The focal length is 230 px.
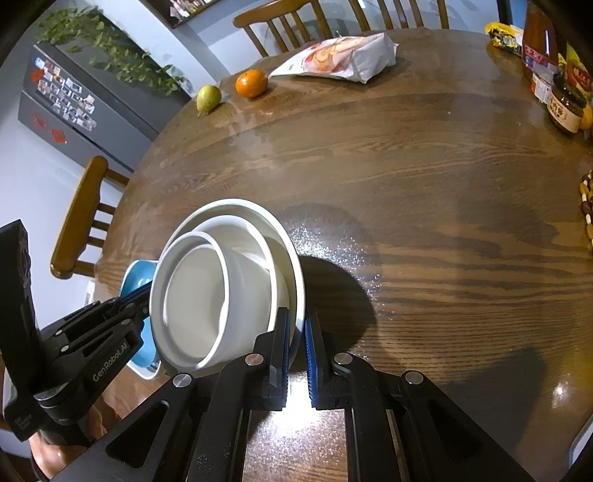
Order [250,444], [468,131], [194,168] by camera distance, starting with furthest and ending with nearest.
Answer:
1. [194,168]
2. [468,131]
3. [250,444]

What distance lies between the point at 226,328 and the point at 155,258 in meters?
0.27

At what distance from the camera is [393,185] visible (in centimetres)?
19.6

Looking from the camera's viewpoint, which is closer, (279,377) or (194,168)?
(279,377)

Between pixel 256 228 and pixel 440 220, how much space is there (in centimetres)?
14.6

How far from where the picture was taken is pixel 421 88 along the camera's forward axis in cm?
23.0

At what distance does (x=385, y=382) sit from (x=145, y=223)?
44.7 cm

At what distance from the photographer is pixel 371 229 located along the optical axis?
189mm

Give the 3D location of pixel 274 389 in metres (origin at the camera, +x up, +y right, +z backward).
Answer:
(-0.049, -0.007, -0.066)

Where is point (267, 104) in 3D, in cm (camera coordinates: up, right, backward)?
(23.5, -4.8, -34.8)

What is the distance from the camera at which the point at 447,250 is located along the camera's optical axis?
0.508 feet

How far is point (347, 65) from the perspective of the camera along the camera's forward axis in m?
0.24

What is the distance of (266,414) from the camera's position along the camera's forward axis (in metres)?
0.16

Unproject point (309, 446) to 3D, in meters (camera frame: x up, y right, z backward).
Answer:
(-0.164, 0.011, -0.132)

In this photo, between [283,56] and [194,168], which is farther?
[283,56]

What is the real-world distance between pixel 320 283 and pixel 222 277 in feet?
0.26

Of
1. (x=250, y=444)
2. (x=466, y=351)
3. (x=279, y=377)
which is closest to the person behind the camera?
(x=279, y=377)

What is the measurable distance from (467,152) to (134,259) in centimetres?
50.5

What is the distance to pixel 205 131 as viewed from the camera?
16.04 inches

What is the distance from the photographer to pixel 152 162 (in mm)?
490

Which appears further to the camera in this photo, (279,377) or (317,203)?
(317,203)

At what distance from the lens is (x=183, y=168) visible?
0.38 metres

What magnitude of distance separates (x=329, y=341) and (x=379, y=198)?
147 millimetres
